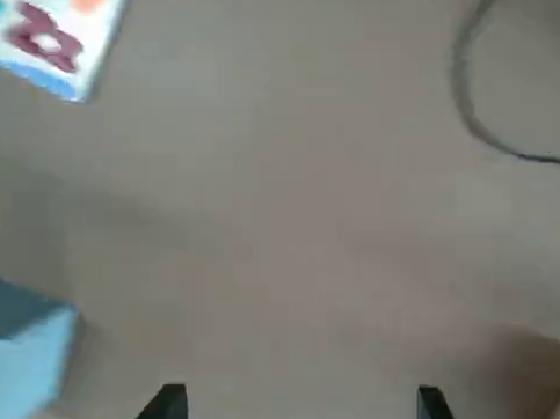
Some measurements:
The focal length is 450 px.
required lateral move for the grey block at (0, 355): Left
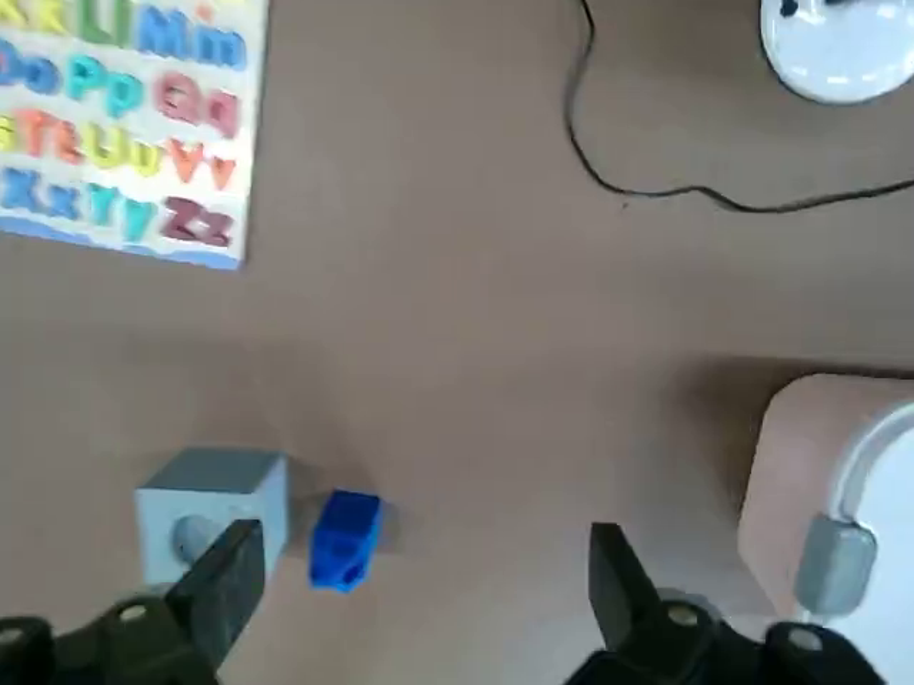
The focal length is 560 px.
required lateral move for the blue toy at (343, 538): Left
